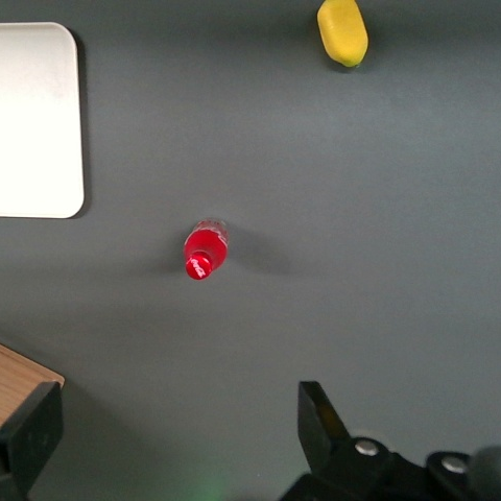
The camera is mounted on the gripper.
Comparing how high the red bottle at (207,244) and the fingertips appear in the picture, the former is higher.
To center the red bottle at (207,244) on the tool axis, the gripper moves 1.5 centimeters right and 2.2 centimeters up.
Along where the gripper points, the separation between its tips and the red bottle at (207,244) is 30.6 centimeters.
